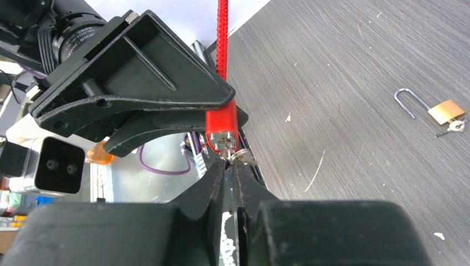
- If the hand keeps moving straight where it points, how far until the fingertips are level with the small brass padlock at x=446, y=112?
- 5.8 in
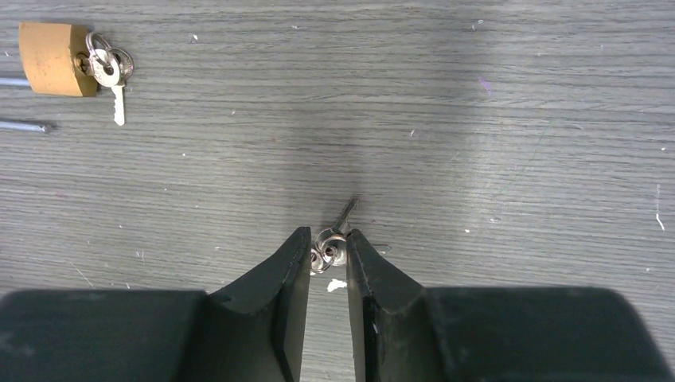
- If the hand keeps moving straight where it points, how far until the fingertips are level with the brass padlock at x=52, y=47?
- 2.4 in
